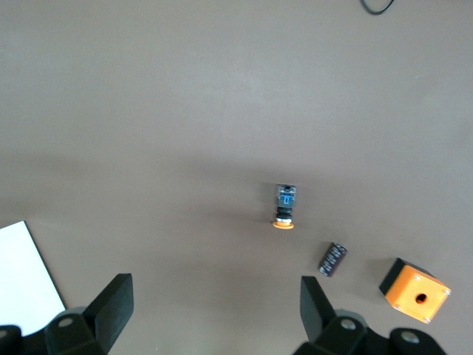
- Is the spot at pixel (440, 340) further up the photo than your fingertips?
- No.
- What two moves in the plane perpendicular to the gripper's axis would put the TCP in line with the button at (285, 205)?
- Right: 10.0 cm / down: 3.2 cm.
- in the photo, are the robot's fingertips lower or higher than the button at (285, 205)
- Lower.
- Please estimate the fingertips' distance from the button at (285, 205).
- Approximately 37.2 cm.
